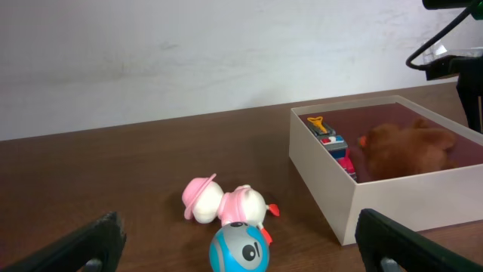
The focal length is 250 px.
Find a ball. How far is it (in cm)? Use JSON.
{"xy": [238, 246], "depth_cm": 21.9}
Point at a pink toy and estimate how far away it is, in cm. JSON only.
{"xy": [238, 206], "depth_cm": 28.4}
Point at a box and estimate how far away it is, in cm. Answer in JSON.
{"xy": [430, 200], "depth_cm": 25.6}
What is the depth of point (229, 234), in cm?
23.0
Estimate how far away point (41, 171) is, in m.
0.451
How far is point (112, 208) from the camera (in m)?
0.352
